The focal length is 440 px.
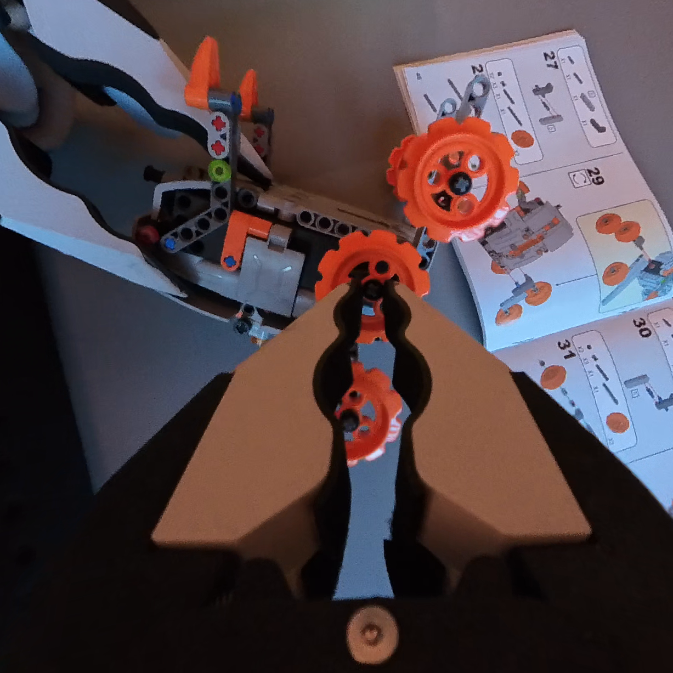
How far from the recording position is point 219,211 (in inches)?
7.09

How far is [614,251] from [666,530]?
22.4cm

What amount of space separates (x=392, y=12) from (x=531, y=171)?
0.440 feet

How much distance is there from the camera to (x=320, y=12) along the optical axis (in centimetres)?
27.2

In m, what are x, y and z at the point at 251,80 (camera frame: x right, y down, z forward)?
(-0.038, -0.121, 0.210)

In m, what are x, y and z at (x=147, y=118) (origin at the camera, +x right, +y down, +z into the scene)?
(-0.086, -0.102, 0.214)

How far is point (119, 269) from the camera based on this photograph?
182 millimetres

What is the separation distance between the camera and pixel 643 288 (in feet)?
0.80

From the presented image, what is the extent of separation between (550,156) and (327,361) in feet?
0.78

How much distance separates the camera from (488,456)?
2.94 inches

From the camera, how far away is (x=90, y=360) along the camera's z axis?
25.0 centimetres

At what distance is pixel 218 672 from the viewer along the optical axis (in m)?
0.05

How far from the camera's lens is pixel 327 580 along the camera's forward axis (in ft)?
0.78

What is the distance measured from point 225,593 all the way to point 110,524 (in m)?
0.02

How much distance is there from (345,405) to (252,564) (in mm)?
97

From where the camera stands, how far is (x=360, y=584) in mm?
237

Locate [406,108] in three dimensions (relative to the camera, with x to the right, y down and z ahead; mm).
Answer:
(45, -140, 265)
